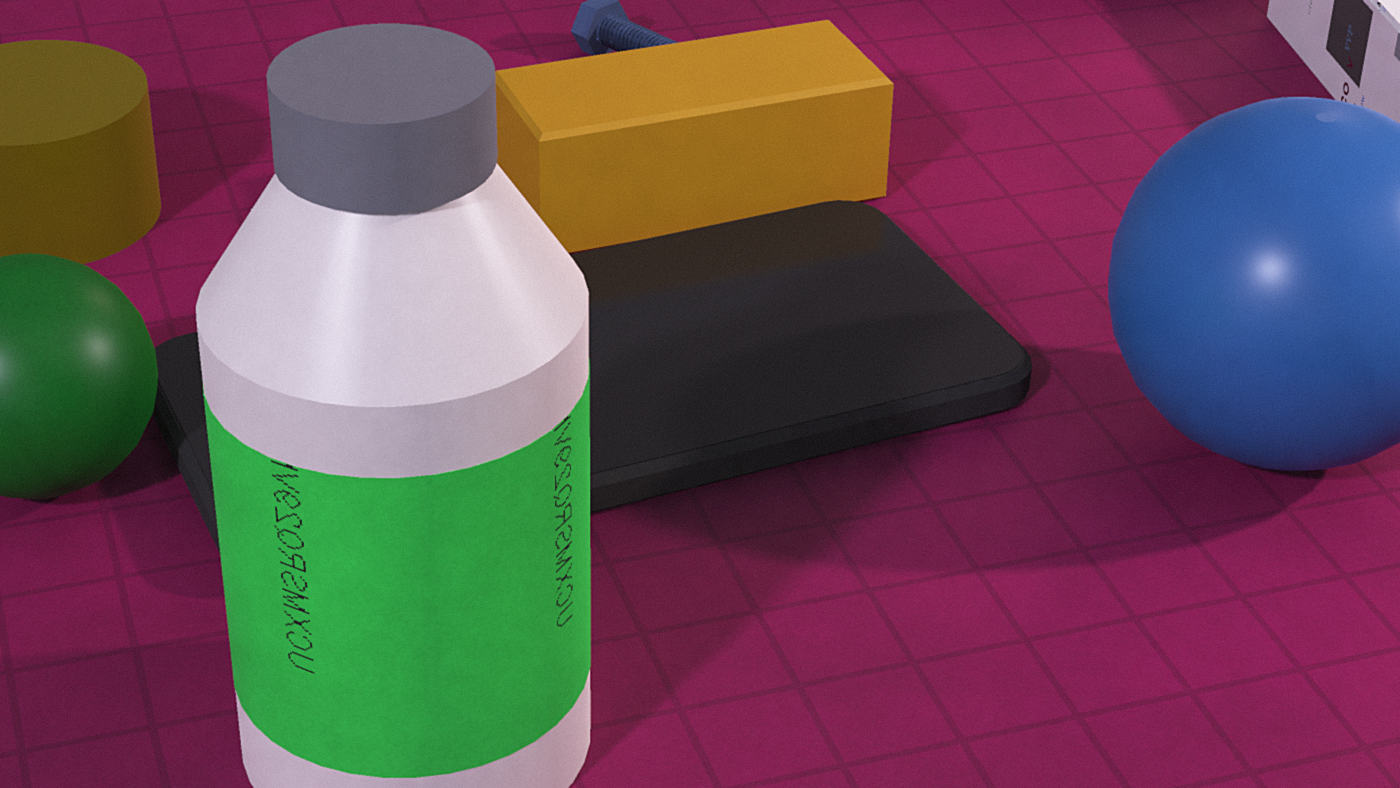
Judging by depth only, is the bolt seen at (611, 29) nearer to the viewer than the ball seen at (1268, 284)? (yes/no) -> no
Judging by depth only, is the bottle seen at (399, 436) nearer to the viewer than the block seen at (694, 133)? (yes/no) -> yes
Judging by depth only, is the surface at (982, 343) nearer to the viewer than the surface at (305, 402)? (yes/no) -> no
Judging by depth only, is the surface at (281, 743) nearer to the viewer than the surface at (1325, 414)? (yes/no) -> yes
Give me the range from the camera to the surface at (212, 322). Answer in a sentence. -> The camera is separated from the surface at (212, 322) by 340 mm.
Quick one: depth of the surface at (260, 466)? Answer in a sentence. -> Along the camera's viewing axis, the surface at (260, 466) is 340 mm out.
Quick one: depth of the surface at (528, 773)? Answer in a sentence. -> Seen from the camera, the surface at (528, 773) lies at a depth of 373 mm.
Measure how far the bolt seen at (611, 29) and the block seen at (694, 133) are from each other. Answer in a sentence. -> distance from the bolt seen at (611, 29) to the block seen at (694, 133) is roughly 86 mm
